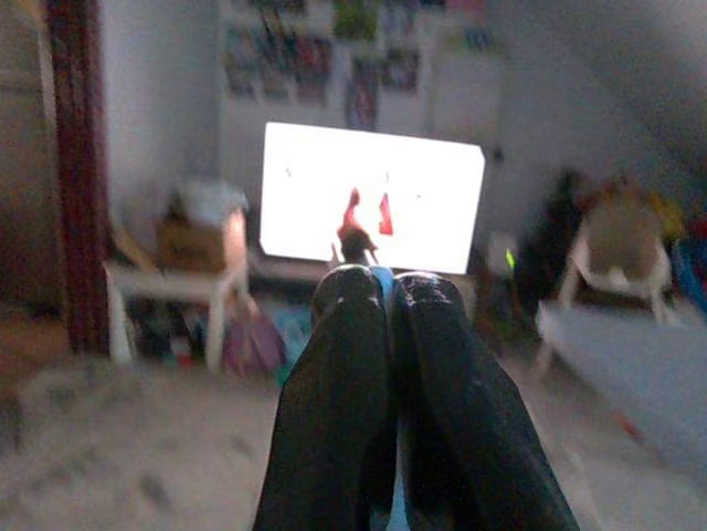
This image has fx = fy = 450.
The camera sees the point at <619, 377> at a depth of 23.6 inches.
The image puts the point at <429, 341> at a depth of 2.7 inches.
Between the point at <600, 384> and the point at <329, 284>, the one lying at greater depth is the point at <600, 384>.
